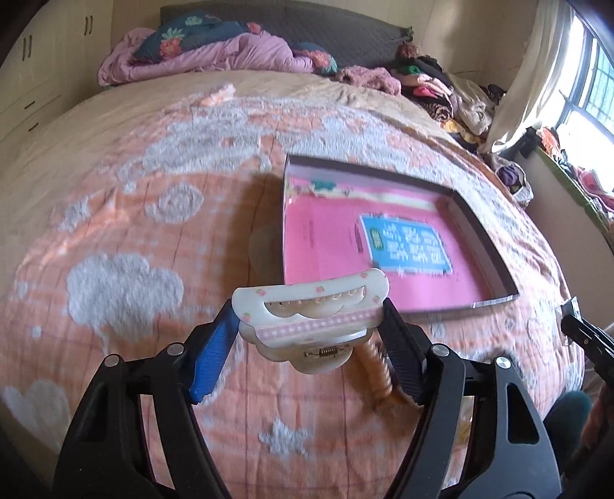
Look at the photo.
Q1. Which lies at a shorter distance from the camera: point (404, 223) or point (493, 180)?
A1. point (404, 223)

Q2. In terms of distance to the camera, which is greater: point (153, 340) or point (189, 198)?
A2. point (189, 198)

Q3. Camera distance of the box @ (487, 253)? (in centimetres) A rough figure will do. Write numbers in words.
A3. twenty-eight centimetres

Q4. What is the Euclidean distance between the box @ (487, 253) and point (399, 166)? (in centimetres) A rough figure will do. Write numbers in words.
A4. twenty-five centimetres

Q5. Looking at this photo, would you say point (399, 166) is nearer to the camera than point (116, 224)?
A5. no

